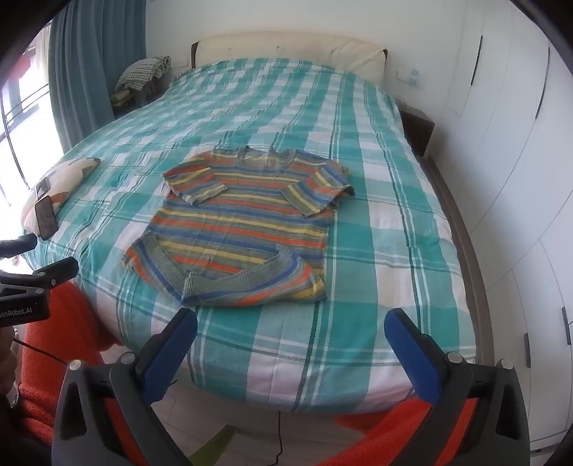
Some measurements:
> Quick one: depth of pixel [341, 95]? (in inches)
44.1in
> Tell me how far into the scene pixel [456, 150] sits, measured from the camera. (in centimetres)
120.7cm
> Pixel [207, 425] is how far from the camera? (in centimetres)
50.1cm
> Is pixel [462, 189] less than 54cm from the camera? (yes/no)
no
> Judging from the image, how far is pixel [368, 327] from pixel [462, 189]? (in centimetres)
145.7cm
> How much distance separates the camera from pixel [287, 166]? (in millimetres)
538mm
